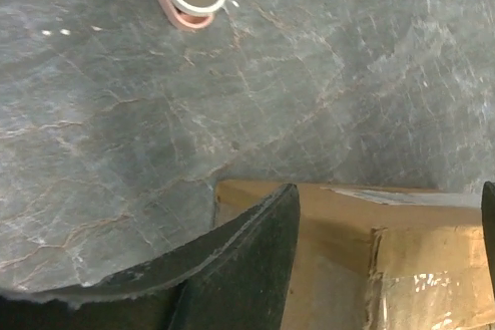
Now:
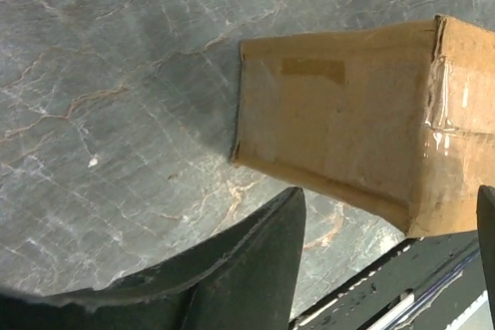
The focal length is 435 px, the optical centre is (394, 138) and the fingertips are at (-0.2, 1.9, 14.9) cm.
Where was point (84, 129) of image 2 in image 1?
[79, 258]
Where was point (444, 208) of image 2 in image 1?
out of view
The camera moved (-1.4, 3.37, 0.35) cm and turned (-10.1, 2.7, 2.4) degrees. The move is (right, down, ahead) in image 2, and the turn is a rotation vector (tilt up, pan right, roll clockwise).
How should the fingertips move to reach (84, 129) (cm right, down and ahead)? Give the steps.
Match in image 1: (79, 258)
Lens distortion: small
Corrected for the turn = (79, 258) rotated by (10.1, -2.7, -2.4) degrees = (62, 195)
Shift in y = 195 - 129 = 66 px
Pixels from centre = 195 - 138 = 57 px
Depth = (focal length · move down - pixels from centre · move ahead) / shift = (435 · 3.37 - 57 · 0.35) / 66 = (1465.95 - 19.95) / 66 = 1446 / 66 = 21.9 cm
Right of the camera ≈ -15.8 cm
Down from the camera ≈ -0.5 cm
From the fingertips = (right, down, depth) - fingertips = (-15.8, -0.5, 21.9) - (-0.2, 1.9, 14.9) = (-15.6, -2.4, 7.0) cm
Between the fingers? no
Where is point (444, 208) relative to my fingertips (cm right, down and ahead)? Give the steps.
Match in image 1: out of view, so can't triangulate
Depth by eye ≈ 15.7 cm
Right of the camera = (x - centre x) · depth / focal length = (444 - 394) · 15.7 / 435 = 1.8 cm
Down from the camera = (y - centre y) · depth / focal length = (208 - 138) · 15.7 / 435 = 2.5 cm
From the fingertips = (right, down, depth) - fingertips = (1.8, 2.5, 15.7) - (-0.2, 1.9, 14.9) = (2.0, 0.6, 0.8) cm
Between the fingers? maybe
